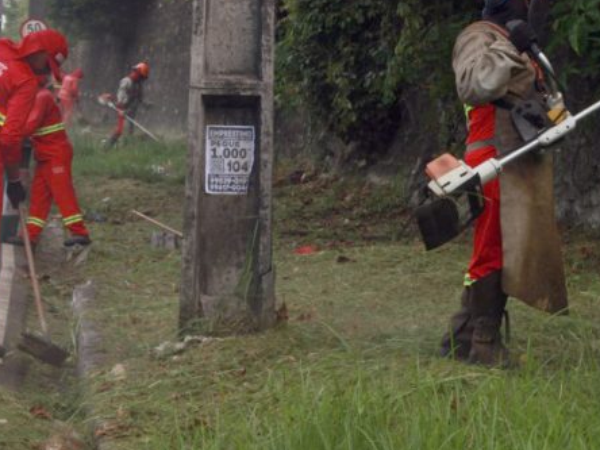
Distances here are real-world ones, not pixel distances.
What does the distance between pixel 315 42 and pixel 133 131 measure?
52.8ft

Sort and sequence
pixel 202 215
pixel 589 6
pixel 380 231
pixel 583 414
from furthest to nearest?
pixel 380 231 > pixel 589 6 > pixel 202 215 > pixel 583 414

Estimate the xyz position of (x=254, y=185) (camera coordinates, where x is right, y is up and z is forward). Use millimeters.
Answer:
(-241, 211, 7814)

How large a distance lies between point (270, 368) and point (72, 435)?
0.94 meters

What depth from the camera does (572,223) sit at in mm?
11079

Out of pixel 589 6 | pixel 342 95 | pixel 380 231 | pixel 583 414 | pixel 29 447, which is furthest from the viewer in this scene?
pixel 342 95

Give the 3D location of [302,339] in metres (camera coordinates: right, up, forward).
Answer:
(0.01, -0.59, 7.49)

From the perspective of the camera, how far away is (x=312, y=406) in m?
4.98

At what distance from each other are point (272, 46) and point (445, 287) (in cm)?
250

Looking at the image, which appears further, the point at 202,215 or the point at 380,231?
the point at 380,231

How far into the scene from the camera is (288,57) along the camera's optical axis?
52.3ft

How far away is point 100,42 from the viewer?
44.4 metres

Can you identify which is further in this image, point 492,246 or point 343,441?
point 492,246

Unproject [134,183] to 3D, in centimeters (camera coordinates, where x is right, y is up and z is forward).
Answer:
(-221, 57, 1963)

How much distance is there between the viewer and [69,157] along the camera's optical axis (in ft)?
40.4

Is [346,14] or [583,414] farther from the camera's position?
[346,14]

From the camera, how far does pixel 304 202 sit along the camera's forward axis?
15.2 meters

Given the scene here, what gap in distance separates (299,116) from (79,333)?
10.6 metres

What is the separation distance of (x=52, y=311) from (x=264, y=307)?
3.55m

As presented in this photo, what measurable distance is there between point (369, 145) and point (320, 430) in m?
11.0

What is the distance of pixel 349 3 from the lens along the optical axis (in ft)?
48.9

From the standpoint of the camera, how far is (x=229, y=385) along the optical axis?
21.7 feet

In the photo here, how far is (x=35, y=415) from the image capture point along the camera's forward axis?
7211 mm
